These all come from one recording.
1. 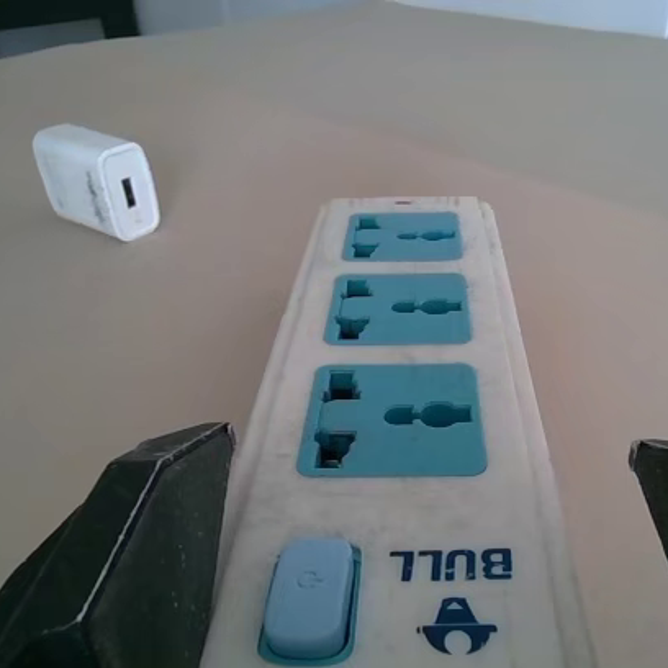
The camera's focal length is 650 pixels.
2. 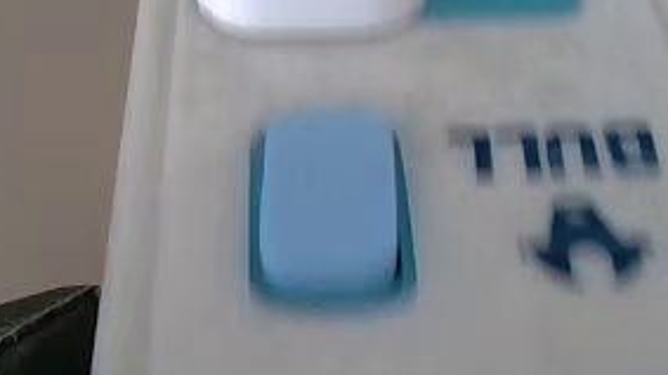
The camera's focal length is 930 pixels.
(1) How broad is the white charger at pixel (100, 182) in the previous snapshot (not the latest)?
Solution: 55mm.
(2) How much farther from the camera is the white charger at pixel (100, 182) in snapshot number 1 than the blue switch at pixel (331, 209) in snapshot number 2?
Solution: 189mm.
